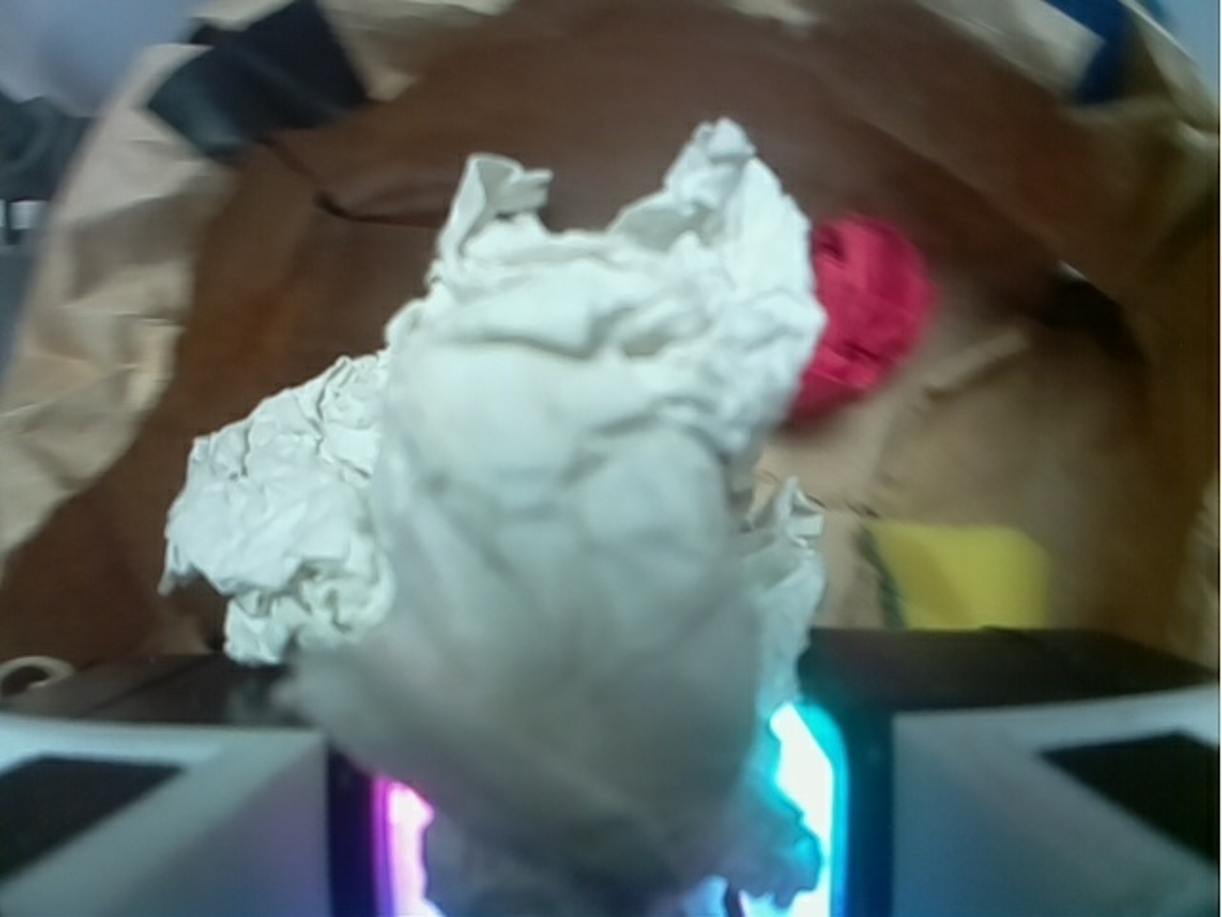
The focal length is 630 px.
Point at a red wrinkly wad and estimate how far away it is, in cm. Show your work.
Location: (871, 277)
Edges: (856, 398), (879, 222)
Size in the image = sqrt((879 - 856)^2 + (398 - 222)^2) = 177 px
True size: about 4.6 cm
Depth = focal length * true size / size in the image = 630 * 4.6 / 177 = 16.4 cm
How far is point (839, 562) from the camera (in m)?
0.18
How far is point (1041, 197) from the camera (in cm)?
13.4
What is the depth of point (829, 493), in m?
0.19
